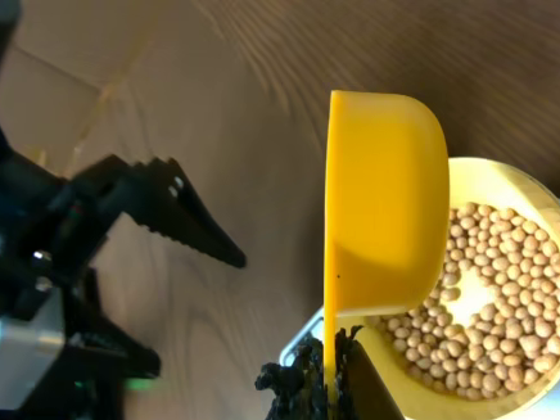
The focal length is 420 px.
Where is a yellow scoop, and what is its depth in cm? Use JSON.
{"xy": [387, 168], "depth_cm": 10.4}
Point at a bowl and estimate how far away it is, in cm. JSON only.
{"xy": [492, 184], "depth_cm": 19.1}
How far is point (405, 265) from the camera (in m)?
0.10
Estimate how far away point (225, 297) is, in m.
0.41
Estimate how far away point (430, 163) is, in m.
0.11
